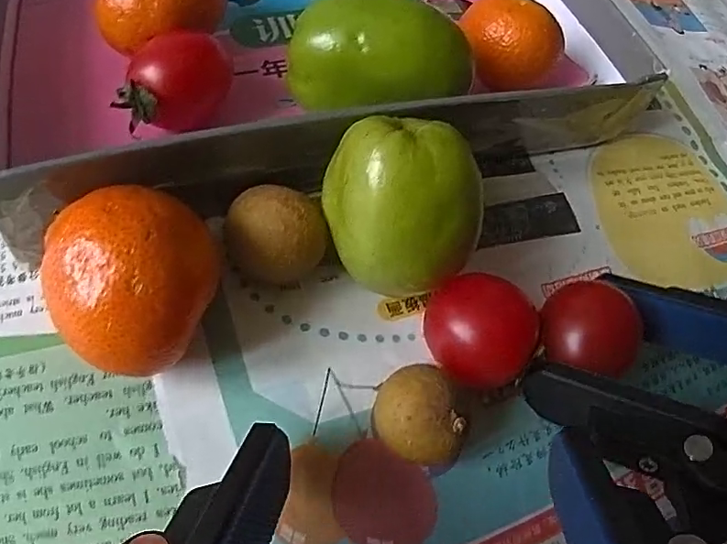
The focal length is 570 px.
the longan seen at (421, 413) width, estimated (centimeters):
2.4
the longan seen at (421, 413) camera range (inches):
4.9
